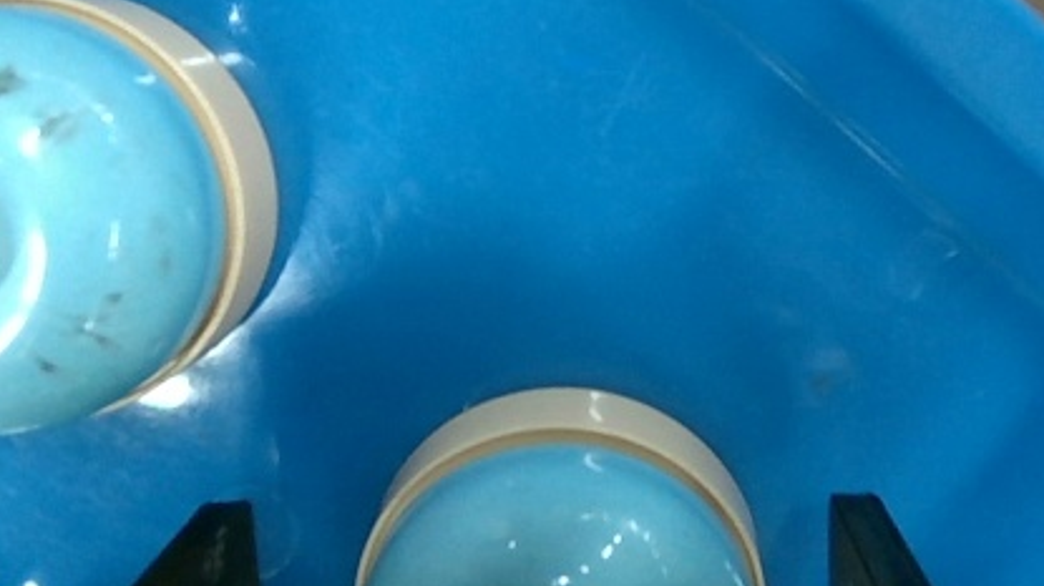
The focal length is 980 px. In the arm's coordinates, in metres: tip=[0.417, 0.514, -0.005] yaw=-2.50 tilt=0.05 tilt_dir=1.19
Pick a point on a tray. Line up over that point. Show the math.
Tray: pixel (647, 111)
Going straight down, the gripper lands at: (543, 514)
Offset right in the picture ≈ 0.018 m
Offset up in the picture ≈ 0.069 m
Picture right, in the arm's axes = (cos(yaw), sin(yaw)) = (cos(-2.50), sin(-2.50)) = (-0.801, -0.598)
Picture up, in the arm's axes = (-sin(yaw), cos(yaw)) = (0.598, -0.801)
Move = offset right × picture right + offset up × picture up = 0.018 × (-0.801, -0.598) + 0.069 × (0.598, -0.801) = (0.027, -0.066) m
New position = tip + move = (0.417, 0.514) + (0.027, -0.066) = (0.444, 0.448) m
Distance to move = √(0.027² + (-0.066)²) = 0.071 m
Already lined up (within 0.02 m)? 0.071 ≥ 0.02, so no
